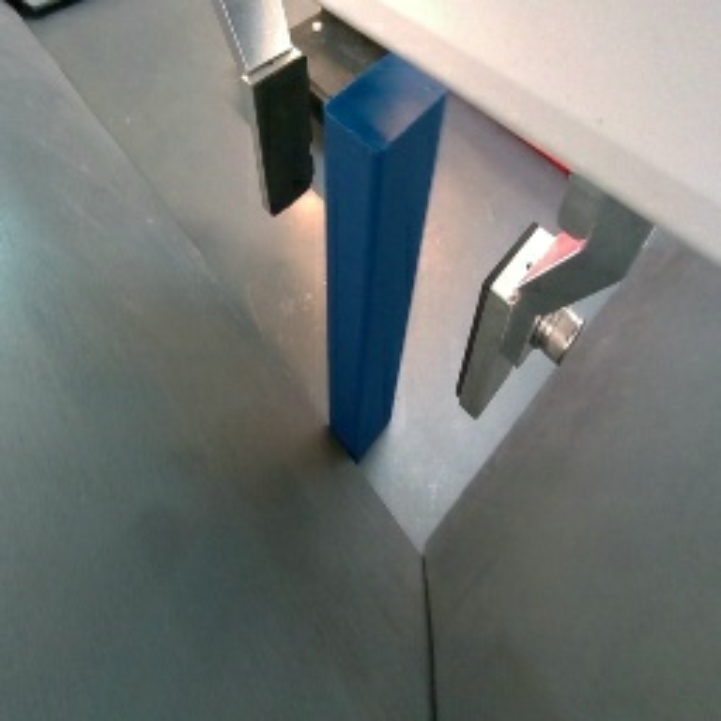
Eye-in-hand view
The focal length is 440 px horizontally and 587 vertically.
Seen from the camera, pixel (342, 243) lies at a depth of 140 millimetres.
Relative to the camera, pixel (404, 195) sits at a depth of 130 millimetres.
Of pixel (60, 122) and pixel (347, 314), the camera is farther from pixel (60, 122).
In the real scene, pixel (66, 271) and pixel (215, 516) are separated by 109 millimetres, point to point.
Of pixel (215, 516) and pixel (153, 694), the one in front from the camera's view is pixel (153, 694).
